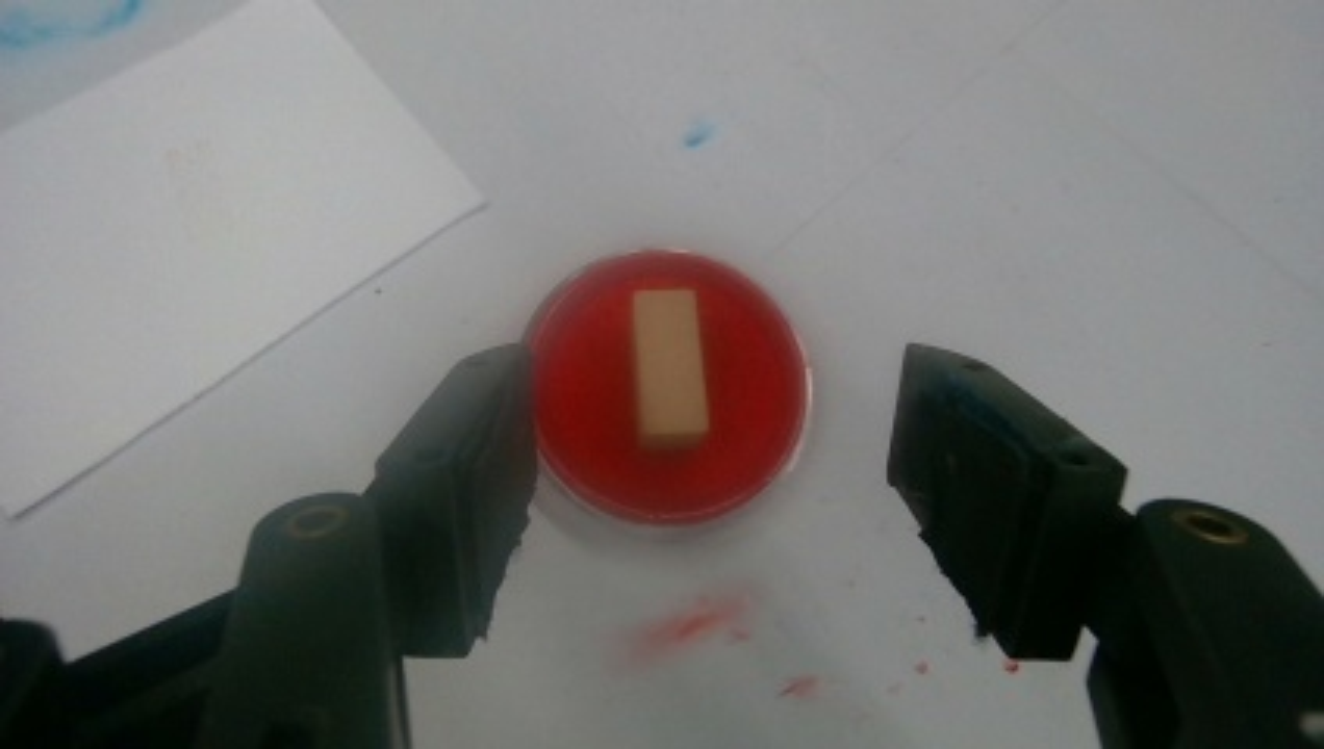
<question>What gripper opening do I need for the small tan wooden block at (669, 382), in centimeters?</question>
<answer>1.6 centimeters</answer>
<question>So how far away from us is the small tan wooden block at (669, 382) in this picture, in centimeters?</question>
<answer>15.5 centimeters</answer>
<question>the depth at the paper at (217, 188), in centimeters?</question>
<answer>19.9 centimeters</answer>
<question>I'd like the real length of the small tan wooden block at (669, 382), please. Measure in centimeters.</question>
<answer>3.7 centimeters</answer>
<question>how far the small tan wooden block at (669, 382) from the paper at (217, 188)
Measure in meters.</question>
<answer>0.152 meters</answer>
